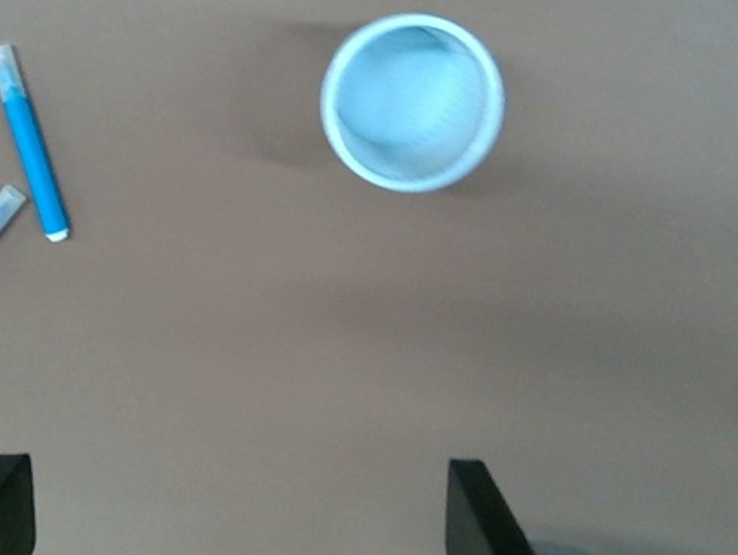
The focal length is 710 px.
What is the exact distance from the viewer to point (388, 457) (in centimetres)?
54.8

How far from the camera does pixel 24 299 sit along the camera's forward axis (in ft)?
1.578

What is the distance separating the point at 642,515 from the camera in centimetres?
58.2

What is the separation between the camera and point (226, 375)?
20.23 inches

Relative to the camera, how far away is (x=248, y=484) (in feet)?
1.804

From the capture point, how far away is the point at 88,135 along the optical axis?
442 mm

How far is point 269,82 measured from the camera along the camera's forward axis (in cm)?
43.9

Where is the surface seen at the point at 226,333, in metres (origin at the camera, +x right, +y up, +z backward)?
(-0.103, -0.040, -0.502)

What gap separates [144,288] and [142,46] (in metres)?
0.166

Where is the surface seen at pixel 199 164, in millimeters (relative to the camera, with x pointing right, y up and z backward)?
(-113, 75, -455)

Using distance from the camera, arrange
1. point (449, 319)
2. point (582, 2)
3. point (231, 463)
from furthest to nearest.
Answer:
point (231, 463)
point (449, 319)
point (582, 2)

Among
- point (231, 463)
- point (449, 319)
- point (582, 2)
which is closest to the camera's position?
point (582, 2)

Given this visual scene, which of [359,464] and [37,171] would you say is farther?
[359,464]

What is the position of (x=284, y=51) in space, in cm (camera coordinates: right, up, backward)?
(-5.3, 14.2, -43.2)

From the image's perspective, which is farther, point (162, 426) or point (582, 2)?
point (162, 426)

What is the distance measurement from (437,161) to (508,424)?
23.7cm

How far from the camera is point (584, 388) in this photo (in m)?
0.537

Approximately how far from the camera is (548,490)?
56.9 centimetres

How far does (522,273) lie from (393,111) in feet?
0.479

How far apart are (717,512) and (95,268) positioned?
0.505 metres

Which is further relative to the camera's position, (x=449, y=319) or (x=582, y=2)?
(x=449, y=319)

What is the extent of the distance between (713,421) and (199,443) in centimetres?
38.2

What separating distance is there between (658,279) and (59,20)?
43.6cm
